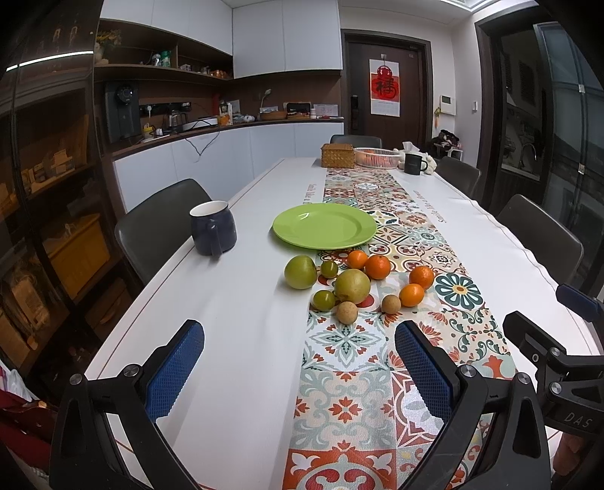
Along the camera's viewing axis, the surface at [421, 415] is 16.9 cm out.
Between the surface at [423, 143] and the surface at [282, 307], the one closer to the camera is the surface at [282, 307].
From the surface at [423, 143] to the surface at [379, 419] it is 267.4 cm.
